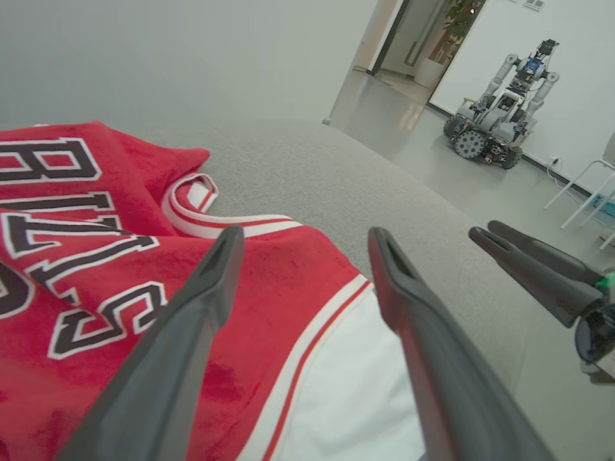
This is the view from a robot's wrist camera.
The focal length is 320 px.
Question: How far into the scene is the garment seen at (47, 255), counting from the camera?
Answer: 13.7 centimeters

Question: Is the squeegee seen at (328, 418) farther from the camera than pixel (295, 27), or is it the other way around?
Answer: I don't see the squeegee anywhere in the frame.

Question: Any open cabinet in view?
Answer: no

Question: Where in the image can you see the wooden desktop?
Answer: I can't spot any wooden desktop.

